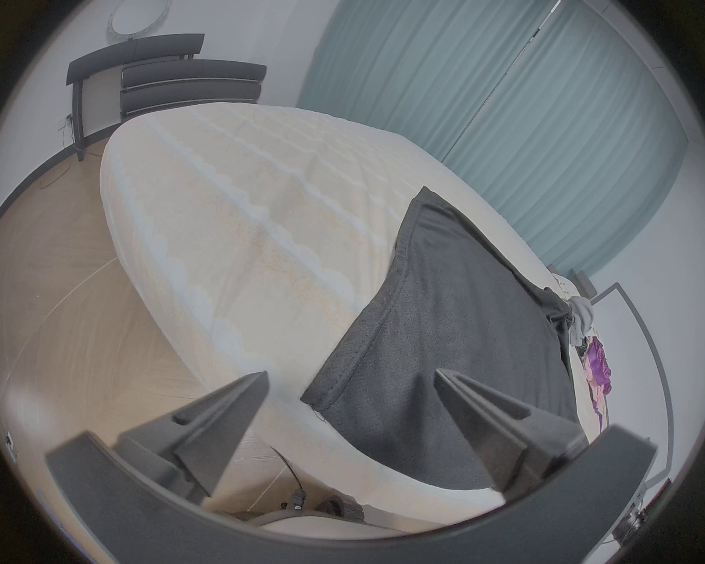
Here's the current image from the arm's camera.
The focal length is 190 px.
From where the picture was taken, pixel (x=403, y=253) is about 17.4 cm away.
Of pixel (x=300, y=318) and pixel (x=256, y=130), the more remote from the camera is pixel (x=256, y=130).
Measured from the camera, the farther of pixel (x=525, y=329) and pixel (x=246, y=235) is pixel (x=525, y=329).
The camera is separated from pixel (x=180, y=277) by 9.3 cm.
From where the picture was taken, pixel (x=339, y=295) is about 13.0 cm away.
As the crow flies, pixel (x=246, y=235) to pixel (x=339, y=295) is 8.0 cm.
In the real scene, pixel (x=300, y=318) and pixel (x=180, y=277) are separated by 8.1 cm, point to point.
From pixel (x=525, y=329) to pixel (x=403, y=253) it is 24.1 cm.
